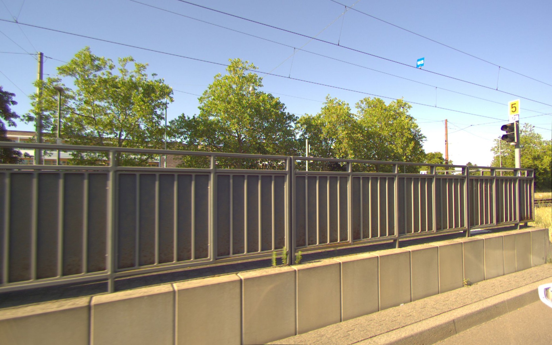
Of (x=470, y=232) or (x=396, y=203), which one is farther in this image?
(x=470, y=232)

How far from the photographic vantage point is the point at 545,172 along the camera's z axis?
2951 inches

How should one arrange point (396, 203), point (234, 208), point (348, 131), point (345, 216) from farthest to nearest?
point (348, 131) > point (396, 203) > point (345, 216) > point (234, 208)

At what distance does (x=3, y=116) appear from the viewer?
92.3ft

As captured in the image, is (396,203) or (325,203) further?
(396,203)

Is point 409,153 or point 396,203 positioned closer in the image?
point 396,203

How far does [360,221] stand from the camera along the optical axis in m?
3.07

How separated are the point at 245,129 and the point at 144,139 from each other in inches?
376

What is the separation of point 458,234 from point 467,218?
423 mm

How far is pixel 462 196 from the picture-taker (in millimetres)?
3941

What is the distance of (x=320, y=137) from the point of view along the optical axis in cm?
3581

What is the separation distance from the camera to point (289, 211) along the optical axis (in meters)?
2.61

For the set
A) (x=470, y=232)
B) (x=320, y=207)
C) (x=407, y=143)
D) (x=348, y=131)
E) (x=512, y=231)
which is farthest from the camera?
(x=407, y=143)

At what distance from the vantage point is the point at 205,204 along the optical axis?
2245mm

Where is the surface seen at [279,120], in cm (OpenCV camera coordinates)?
(16, -553, 3034)

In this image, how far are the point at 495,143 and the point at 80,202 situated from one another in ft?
257

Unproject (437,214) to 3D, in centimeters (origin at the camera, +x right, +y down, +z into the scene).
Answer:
(204, 49, 363)

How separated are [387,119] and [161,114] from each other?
28.3 m

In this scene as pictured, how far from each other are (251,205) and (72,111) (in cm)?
2754

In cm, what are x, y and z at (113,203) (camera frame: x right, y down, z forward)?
(-114, 19, 196)

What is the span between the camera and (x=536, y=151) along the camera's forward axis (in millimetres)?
58689

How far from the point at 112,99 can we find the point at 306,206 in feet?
88.8

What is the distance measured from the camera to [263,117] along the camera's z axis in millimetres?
29178
